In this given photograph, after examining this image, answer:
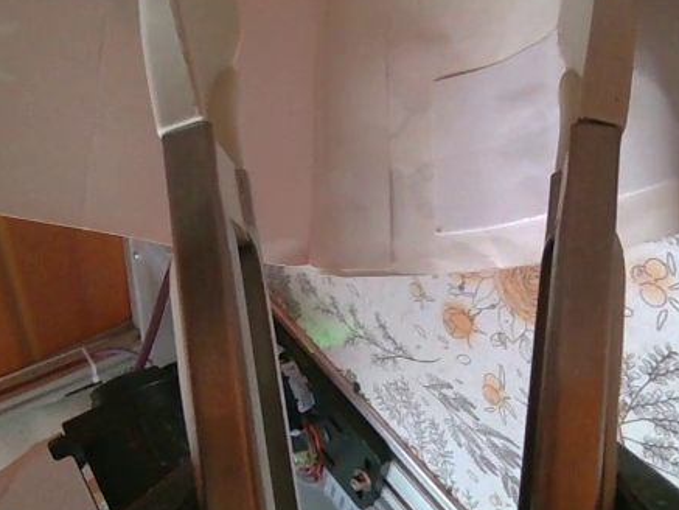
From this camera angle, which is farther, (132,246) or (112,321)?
(112,321)

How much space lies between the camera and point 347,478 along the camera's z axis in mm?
412

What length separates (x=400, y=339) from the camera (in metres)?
0.333

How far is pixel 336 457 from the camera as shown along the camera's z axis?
0.415 meters

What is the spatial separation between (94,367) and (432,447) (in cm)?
50.6

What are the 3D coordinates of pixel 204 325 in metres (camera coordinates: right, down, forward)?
(-0.017, 0.009, 0.078)

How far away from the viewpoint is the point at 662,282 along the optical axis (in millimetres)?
196

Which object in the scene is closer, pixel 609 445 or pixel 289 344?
pixel 609 445

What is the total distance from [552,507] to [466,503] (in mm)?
290

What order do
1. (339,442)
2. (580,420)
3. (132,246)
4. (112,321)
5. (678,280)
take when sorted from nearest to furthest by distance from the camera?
(580,420), (678,280), (339,442), (132,246), (112,321)

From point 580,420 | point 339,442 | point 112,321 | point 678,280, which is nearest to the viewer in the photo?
point 580,420

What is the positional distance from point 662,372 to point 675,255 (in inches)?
1.78

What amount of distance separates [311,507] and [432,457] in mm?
197

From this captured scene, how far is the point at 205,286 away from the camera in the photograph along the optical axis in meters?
0.079

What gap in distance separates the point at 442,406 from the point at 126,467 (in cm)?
17.7

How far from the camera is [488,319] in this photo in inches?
10.68

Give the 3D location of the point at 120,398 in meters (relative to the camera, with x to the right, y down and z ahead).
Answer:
(-0.125, 0.082, 0.358)

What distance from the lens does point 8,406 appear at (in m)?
0.694

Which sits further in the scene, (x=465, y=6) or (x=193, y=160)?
(x=465, y=6)

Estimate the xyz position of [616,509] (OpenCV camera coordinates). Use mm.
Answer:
(34, 31, 71)

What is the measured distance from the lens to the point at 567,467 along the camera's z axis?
68mm

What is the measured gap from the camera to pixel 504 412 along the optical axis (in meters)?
0.283
